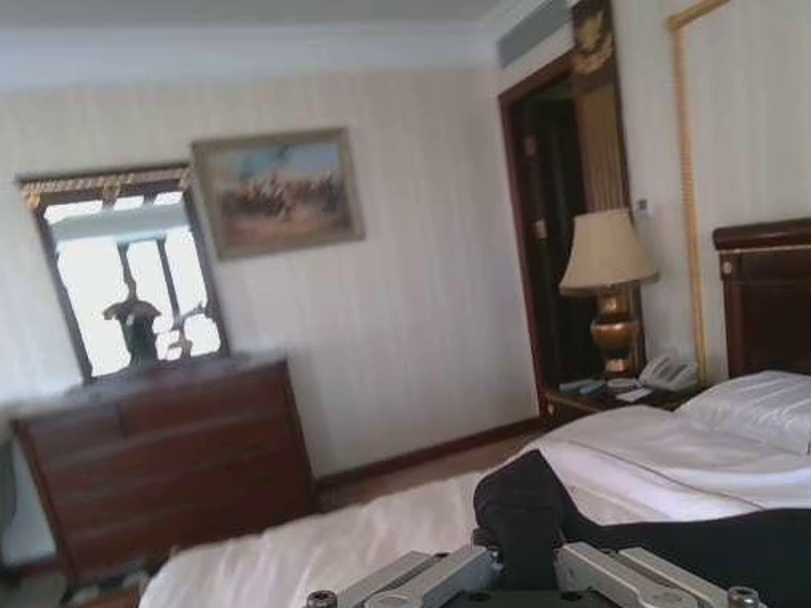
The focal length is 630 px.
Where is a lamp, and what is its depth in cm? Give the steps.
Position in the image: (611, 260)
Edges: (595, 341), (624, 210)
Apparent size = sqrt((624 - 595)^2 + (341 - 210)^2) = 134 px
Real size: about 56.6 cm
Distance from the camera = focal length * real size / apparent size = 630 * 56.6 / 134 = 266.1 cm
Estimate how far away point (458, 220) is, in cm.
372.7
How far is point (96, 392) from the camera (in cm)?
281.1
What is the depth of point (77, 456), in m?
2.713
